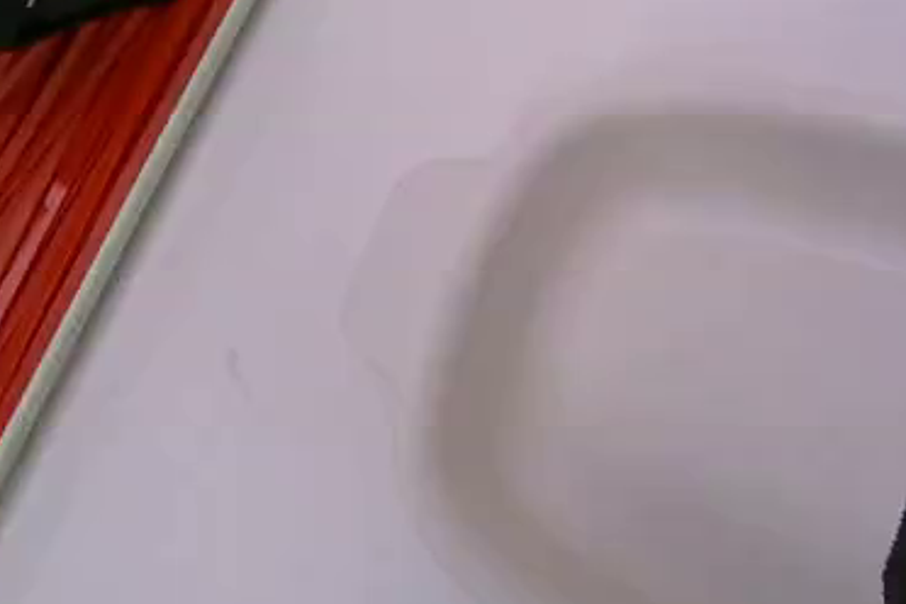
how far forward along the gripper's axis is the white dish at [795, 386] relative to the finger tips
Measure in cm.

13.5 centimetres.

State the lateral offset of the white dish at [795, 386] with respect to the gripper tips. Measure in cm.

Right 9.4 centimetres.

